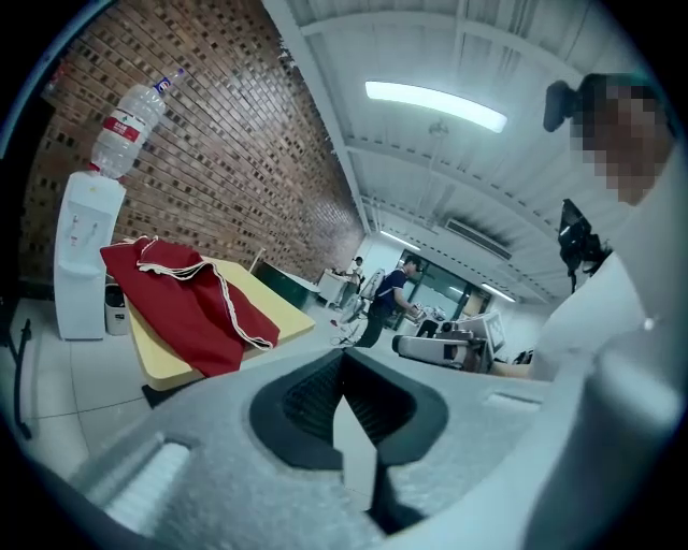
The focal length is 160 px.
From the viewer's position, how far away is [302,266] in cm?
288.1

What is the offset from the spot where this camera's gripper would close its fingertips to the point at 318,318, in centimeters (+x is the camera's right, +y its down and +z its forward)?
(-46.8, 81.2, 278.6)

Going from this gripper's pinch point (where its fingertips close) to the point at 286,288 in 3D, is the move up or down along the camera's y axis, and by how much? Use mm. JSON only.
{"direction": "down", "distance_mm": 145}

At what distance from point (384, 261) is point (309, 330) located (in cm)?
391.9

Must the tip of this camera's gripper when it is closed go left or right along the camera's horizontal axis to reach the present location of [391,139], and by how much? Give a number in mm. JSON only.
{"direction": "right", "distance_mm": 672}

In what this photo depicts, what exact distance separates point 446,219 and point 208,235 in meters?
3.884

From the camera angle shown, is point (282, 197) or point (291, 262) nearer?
point (282, 197)

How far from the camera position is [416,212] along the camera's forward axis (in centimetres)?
326.9

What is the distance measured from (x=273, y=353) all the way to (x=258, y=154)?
6.174 feet

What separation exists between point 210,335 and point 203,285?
201 mm

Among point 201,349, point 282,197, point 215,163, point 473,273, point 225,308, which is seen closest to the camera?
point 201,349

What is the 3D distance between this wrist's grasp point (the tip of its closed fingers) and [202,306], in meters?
0.426

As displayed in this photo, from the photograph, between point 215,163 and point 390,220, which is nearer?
point 215,163

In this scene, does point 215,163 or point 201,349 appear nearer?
point 201,349

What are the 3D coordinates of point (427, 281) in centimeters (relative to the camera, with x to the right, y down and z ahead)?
(231.9, 29.4, 422.8)

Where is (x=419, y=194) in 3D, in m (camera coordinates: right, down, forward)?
(1.455, -1.471, 2.790)

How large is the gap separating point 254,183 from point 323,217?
1.462 m

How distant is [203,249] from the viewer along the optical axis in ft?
3.863

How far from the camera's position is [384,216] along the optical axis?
401.1cm

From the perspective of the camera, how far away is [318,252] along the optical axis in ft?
10.403

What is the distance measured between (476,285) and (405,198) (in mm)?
3172

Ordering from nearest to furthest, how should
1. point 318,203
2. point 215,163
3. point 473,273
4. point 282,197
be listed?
point 215,163 < point 282,197 < point 318,203 < point 473,273

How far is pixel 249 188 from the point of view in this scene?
4.309ft

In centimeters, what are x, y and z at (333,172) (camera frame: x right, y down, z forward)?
(-15.8, -156.1, 232.6)

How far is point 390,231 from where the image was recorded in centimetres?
435.7

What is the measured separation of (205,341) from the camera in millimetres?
248

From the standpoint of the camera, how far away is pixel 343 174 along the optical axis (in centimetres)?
258.0
